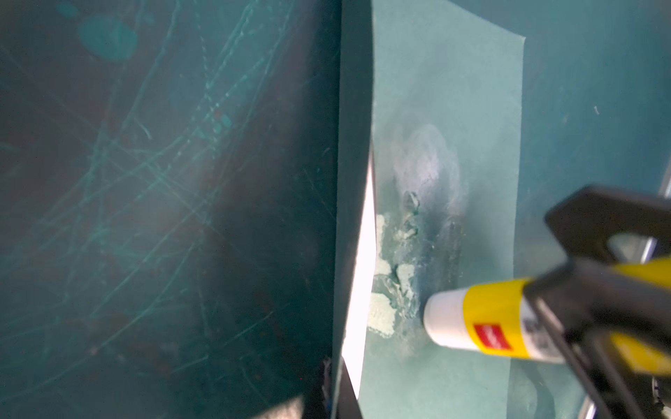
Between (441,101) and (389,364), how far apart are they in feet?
0.378

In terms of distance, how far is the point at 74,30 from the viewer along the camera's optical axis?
0.064m

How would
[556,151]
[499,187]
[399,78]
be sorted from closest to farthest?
1. [399,78]
2. [499,187]
3. [556,151]

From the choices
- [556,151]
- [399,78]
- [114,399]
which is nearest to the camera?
[114,399]

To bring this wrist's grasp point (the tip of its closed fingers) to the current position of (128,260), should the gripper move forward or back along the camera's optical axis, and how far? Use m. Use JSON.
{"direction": "back", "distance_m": 0.024}

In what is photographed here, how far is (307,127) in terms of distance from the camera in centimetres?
8.9

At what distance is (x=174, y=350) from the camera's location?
0.249 feet

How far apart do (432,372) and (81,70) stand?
0.541ft

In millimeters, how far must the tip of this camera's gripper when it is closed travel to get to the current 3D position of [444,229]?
73

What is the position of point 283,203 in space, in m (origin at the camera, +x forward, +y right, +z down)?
(0.086, -0.018, -0.007)

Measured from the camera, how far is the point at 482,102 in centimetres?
12.3

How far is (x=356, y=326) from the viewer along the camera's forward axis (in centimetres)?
9.5

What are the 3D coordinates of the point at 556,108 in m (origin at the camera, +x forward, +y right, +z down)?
(0.148, 0.142, -0.068)

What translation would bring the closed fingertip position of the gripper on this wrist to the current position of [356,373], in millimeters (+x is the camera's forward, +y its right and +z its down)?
(1, 10, 7)

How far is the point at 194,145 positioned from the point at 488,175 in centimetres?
13.8

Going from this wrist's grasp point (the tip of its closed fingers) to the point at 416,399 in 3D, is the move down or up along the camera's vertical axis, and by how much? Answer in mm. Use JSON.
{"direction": "down", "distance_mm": 26}

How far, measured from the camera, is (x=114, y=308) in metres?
0.070

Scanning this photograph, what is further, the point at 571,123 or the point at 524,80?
the point at 571,123

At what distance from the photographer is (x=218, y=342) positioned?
8.0 cm

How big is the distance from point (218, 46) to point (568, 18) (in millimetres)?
211

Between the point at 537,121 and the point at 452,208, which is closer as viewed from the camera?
the point at 452,208

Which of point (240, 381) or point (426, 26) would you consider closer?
point (240, 381)

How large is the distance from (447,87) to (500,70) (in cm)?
4.2

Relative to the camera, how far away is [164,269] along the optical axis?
0.074 meters

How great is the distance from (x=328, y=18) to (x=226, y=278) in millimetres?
98

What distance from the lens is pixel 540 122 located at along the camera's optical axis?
143 millimetres

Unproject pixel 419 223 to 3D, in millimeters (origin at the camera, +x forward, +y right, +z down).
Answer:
(107, 40, 1)
